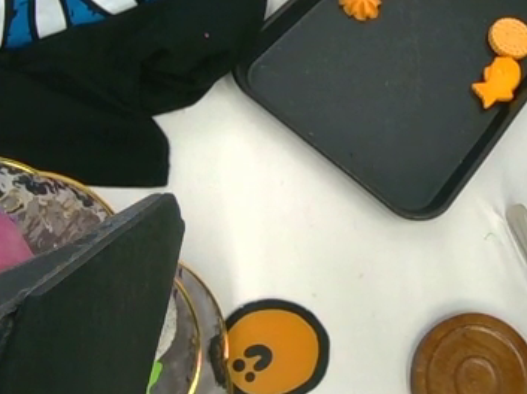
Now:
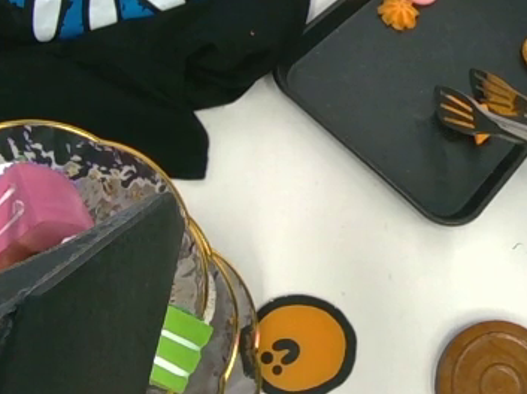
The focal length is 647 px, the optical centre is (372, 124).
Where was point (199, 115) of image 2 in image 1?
[157, 120]
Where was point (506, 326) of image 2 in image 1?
[480, 318]
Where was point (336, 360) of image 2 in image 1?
[310, 363]
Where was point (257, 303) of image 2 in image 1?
[225, 312]
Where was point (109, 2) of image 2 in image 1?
[56, 8]
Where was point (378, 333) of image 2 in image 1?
[351, 333]
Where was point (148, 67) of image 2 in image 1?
[101, 75]
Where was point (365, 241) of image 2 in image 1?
[334, 240]
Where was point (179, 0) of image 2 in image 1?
[131, 3]
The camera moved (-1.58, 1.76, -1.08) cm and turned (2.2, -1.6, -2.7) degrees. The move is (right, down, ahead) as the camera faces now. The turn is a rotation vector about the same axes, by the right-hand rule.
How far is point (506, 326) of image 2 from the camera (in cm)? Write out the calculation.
In image 1: (480, 318)
Lens distortion: small
With the camera's turn undone = (480, 318) rotated by (-2.2, 1.6, 2.7) degrees = (490, 352)
Disparity in y = 352 - 326 = 26 px
Pixels from centre = 352 - 124 = 228 px
Depth = (focal length · move down - pixels from centre · move ahead) / disparity = (647 · 1.76 - 228 · (-1.08)) / 26 = (1138.72 - (-246.24)) / 26 = 1384.96 / 26 = 53.3 cm
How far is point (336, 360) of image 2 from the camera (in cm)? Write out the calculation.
In image 1: (310, 363)
Lens distortion: small
With the camera's turn undone = (310, 363) rotated by (-2.2, 1.6, 2.7) degrees = (315, 388)
Disparity in y = 388 - 360 = 28 px
Pixels from centre = 388 - 124 = 264 px
Depth = (focal length · move down - pixels from centre · move ahead) / disparity = (647 · 1.76 - 264 · (-1.08)) / 28 = (1138.72 - (-285.12)) / 28 = 1423.84 / 28 = 50.9 cm
